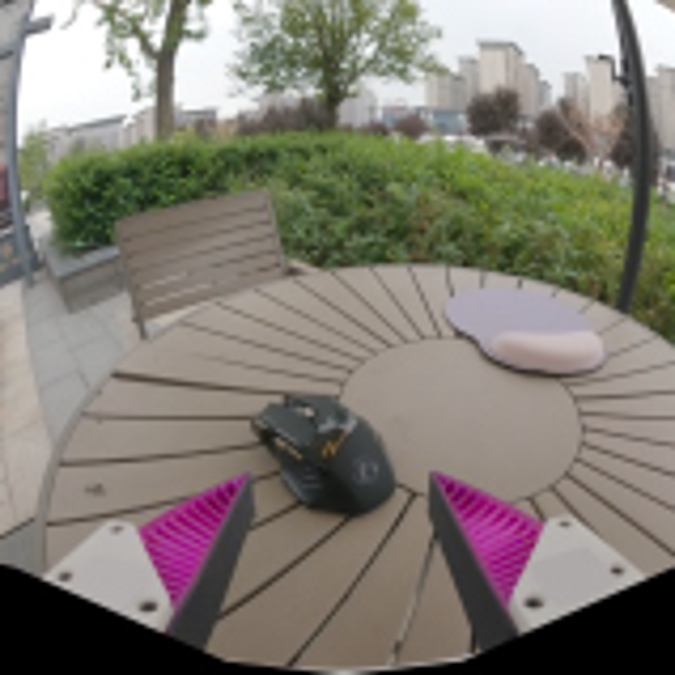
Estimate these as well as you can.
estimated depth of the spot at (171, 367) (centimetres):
40.3
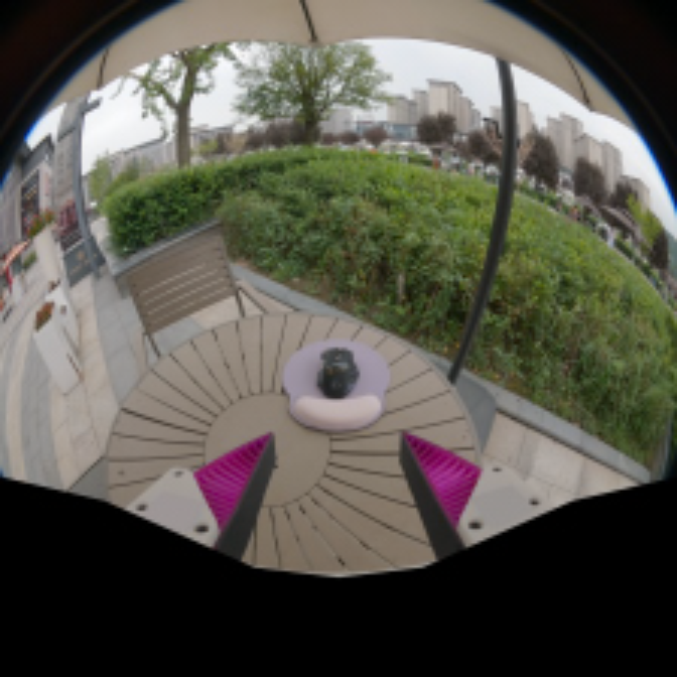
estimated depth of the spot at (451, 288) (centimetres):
151.0
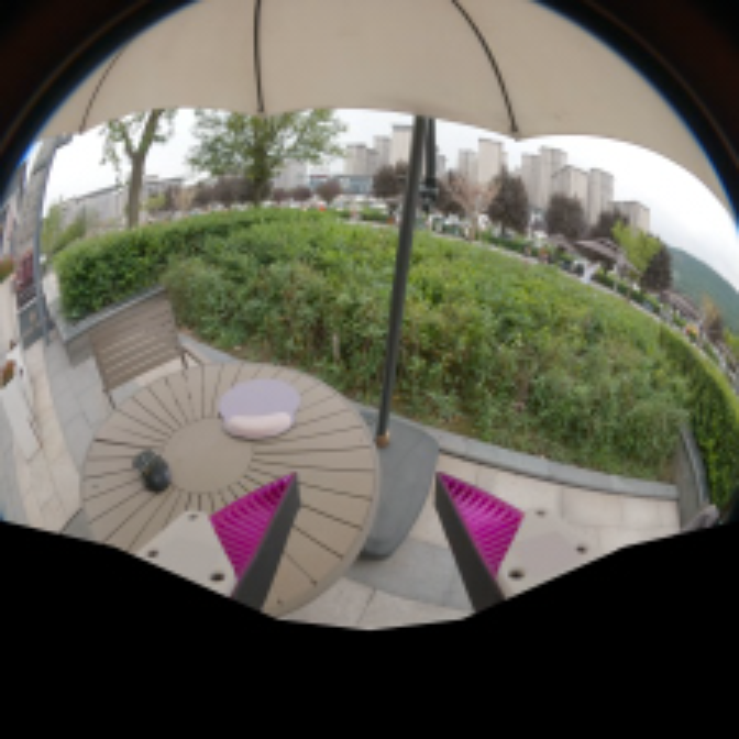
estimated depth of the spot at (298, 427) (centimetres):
69.8
